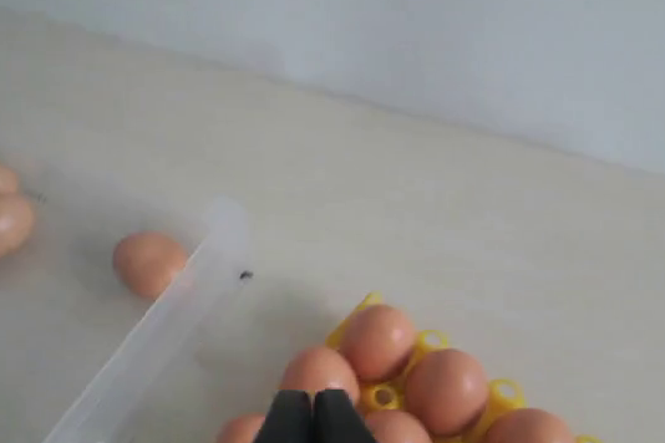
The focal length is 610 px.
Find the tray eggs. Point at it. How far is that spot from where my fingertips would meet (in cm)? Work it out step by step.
Where the fingertips would meet: at (311, 439), depth ≈ 12.0 cm
Tray eggs: at (445, 387), depth ≈ 30.9 cm
Ahead = object depth - fingertip depth = 30.9 - 12.0 = 18.9 cm
Right of the fingertips ≈ 7.0 cm
Down from the fingertips ≈ 2.7 cm
Total distance = √(ahead² + right² + down²) = √(18.9² + 7.0² + 2.7²) = 20.3 cm
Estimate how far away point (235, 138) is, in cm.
51.0
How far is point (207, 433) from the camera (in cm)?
37.2
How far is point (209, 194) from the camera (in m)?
0.477
